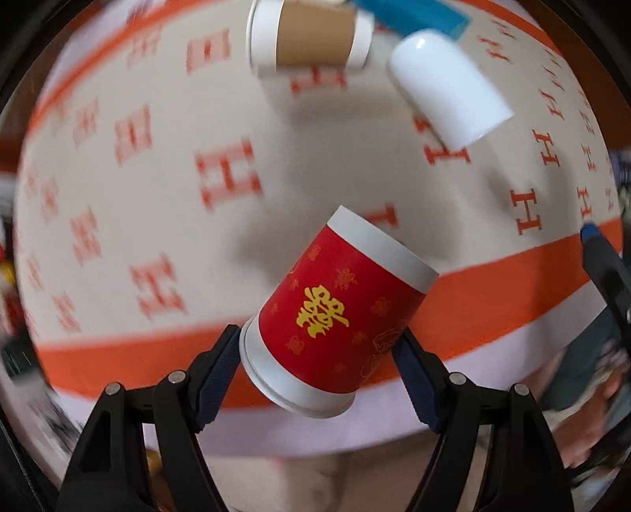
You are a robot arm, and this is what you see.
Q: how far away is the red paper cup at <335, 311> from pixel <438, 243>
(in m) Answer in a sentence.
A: The direct distance between pixel <438, 243> and the red paper cup at <335, 311> works out to 0.131 m.
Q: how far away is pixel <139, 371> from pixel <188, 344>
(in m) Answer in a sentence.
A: The direct distance between pixel <188, 344> and pixel <139, 371> works out to 0.080 m.
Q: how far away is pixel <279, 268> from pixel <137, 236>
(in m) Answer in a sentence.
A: The direct distance between pixel <137, 236> and pixel <279, 268> works out to 0.128 m.
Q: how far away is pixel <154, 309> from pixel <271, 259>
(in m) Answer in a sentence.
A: The direct distance between pixel <271, 259> and pixel <154, 309> works out to 0.114 m.
